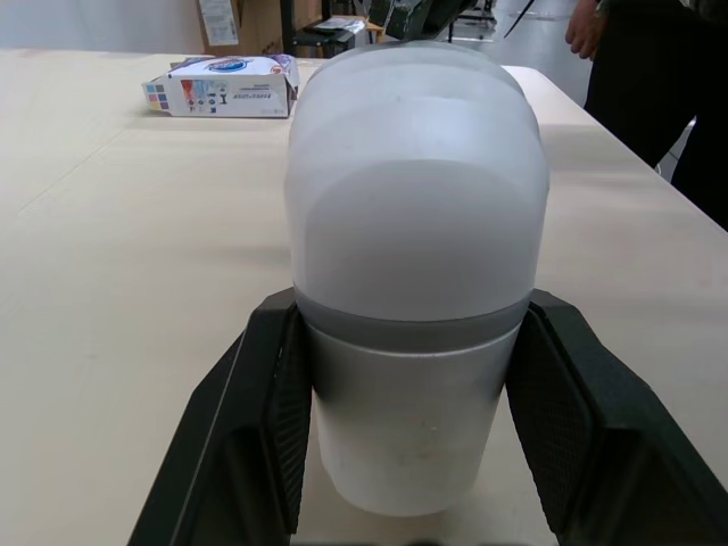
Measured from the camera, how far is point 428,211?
0.205 feet

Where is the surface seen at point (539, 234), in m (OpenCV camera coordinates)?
(0.028, -0.006, 0.072)

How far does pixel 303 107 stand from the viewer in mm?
77

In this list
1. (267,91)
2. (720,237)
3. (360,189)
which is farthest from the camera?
(267,91)

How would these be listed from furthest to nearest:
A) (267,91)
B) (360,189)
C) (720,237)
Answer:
(267,91)
(720,237)
(360,189)

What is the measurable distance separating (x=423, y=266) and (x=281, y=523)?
0.154 feet

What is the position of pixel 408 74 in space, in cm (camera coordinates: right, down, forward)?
(0.7, -3.2, 7.3)

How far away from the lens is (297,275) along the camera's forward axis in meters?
0.08

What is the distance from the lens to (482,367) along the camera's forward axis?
7.5 centimetres

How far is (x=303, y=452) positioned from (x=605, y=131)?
0.48 meters

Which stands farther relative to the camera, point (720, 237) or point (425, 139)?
point (720, 237)

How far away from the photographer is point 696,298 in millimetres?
202

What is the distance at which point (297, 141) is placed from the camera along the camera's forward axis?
2.85 inches

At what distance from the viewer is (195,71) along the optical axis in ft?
1.25

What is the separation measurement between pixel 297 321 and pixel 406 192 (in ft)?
0.10

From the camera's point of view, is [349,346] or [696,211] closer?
[349,346]

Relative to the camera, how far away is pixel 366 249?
0.07 m

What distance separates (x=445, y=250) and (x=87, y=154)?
35.3cm

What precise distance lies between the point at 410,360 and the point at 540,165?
0.04 metres

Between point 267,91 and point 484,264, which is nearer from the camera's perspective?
point 484,264

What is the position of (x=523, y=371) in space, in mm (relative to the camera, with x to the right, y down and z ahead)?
(29, 18, 80)

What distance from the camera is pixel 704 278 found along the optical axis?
216 millimetres

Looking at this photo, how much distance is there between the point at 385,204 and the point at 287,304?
2.9 cm
